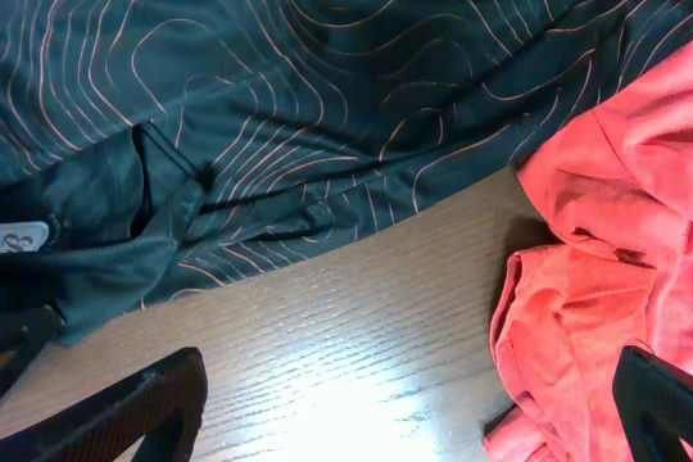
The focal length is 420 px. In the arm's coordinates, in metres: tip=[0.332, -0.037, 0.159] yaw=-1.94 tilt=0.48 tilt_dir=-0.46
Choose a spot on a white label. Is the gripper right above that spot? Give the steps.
White label: pixel (23, 236)
Where the gripper would land: (394, 295)
Offset right in the picture ≈ -0.227 m
Offset up in the picture ≈ 0.035 m
Picture right, in the arm's axes = (cos(yaw), sin(yaw)) = (cos(-1.94), sin(-1.94)) = (-0.361, -0.933)
Picture up, in the arm's axes = (-sin(yaw), cos(yaw)) = (0.933, -0.361)
Move = offset right · picture right + offset up · picture up = -0.227 · (-0.361, -0.933) + 0.035 · (0.933, -0.361) = (0.115, 0.199) m
Target = tip + move = (0.332, -0.037) + (0.115, 0.199) = (0.447, 0.162) m
Distance to move = √(0.115² + 0.199²) = 0.230 m
Lined up (within 0.02 m)? 0.230 ≥ 0.02, so no
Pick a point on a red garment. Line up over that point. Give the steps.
Red garment: pixel (671, 185)
Where the gripper would land: (394, 295)
Offset right in the picture ≈ 0.170 m
Offset up in the picture ≈ 0.070 m
Picture right, in the arm's axes = (cos(yaw), sin(yaw)) = (cos(-1.94), sin(-1.94)) = (-0.361, -0.933)
Picture up, in the arm's axes = (-sin(yaw), cos(yaw)) = (0.933, -0.361)
Move = offset right · picture right + offset up · picture up = 0.170 · (-0.361, -0.933) + 0.070 · (0.933, -0.361) = (0.004, -0.184) m
Target = tip + move = (0.332, -0.037) + (0.004, -0.184) = (0.336, -0.221) m
Distance to move = √(0.004² + (-0.184)²) = 0.184 m
Lined up before the move (within 0.02 m)? 0.184 ≥ 0.02, so no
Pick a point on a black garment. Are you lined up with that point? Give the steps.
Black garment: pixel (232, 132)
Where the gripper would land: (394, 295)
Offset right in the picture ≈ -0.101 m
Offset up in the picture ≈ 0.101 m
Picture right, in the arm's axes = (cos(yaw), sin(yaw)) = (cos(-1.94), sin(-1.94)) = (-0.361, -0.933)
Picture up, in the arm's axes = (-sin(yaw), cos(yaw)) = (0.933, -0.361)
Move = offset right · picture right + offset up · picture up = -0.101 · (-0.361, -0.933) + 0.101 · (0.933, -0.361) = (0.131, 0.058) m
Target = tip + move = (0.332, -0.037) + (0.131, 0.058) = (0.463, 0.021) m
Distance to move = √(0.131² + 0.058²) = 0.143 m
Lined up (within 0.02 m)? 0.143 ≥ 0.02, so no
